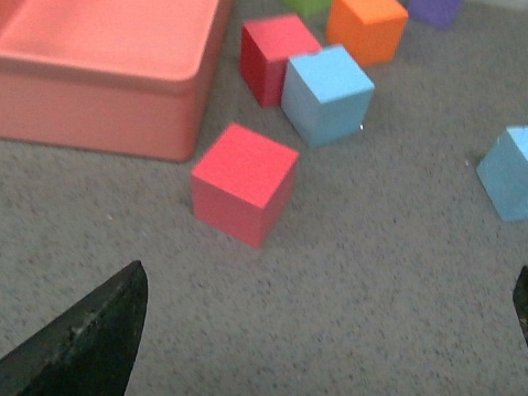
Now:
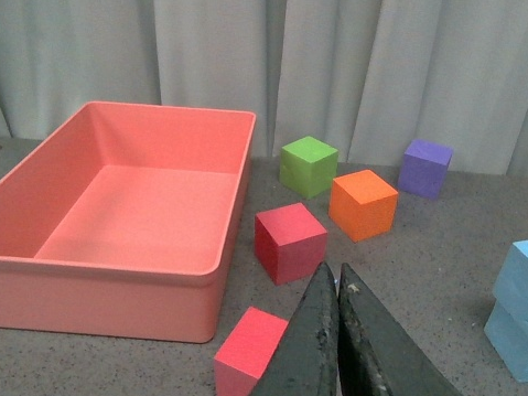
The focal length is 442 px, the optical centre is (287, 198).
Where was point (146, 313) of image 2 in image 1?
[115, 124]
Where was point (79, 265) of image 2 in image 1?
[31, 59]
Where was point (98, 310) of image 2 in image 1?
[61, 117]
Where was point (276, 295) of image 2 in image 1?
[261, 117]
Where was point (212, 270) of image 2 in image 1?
[189, 77]
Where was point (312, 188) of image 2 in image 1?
[309, 4]
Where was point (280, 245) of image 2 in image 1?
[269, 60]
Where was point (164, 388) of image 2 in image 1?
[139, 203]
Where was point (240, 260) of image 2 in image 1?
[224, 79]
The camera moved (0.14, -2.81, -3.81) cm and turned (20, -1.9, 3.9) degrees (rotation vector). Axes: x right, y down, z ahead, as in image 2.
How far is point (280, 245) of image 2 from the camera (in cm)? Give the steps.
In image 1: (269, 60)
Lens distortion: small
With the camera's turn undone = (269, 60) rotated by (-20, 1.9, -3.9) degrees = (280, 219)
Parallax in y = 219 - 245 = -26 px
Pixels from centre = 219 - 198 = 21 px
Depth = (focal length * move down - pixels from centre * move ahead) / parallax = (442 * (-2.81) - 21 * (-3.81)) / (-26) = (-1242.02 - (-80.01)) / (-26) = -1162.01 / (-26) = 44.7 cm
